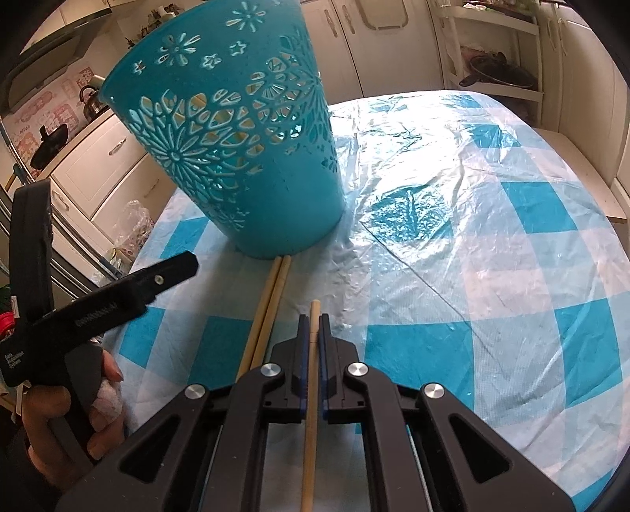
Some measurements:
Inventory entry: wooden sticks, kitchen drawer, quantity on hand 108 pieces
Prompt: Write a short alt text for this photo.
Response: Gripper holding a wooden stick in a kitchen

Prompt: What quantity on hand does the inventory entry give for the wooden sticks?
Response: The entry gives a quantity on hand of 108 pieces.

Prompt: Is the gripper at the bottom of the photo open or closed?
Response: It is nearly closed, with its jaws pinched around a thin wooden stick.

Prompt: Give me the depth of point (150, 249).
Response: 24.4 centimetres

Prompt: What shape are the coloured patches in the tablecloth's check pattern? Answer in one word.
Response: Square

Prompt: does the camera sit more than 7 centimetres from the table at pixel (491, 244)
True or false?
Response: true

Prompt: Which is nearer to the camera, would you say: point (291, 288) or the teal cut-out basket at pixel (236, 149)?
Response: the teal cut-out basket at pixel (236, 149)

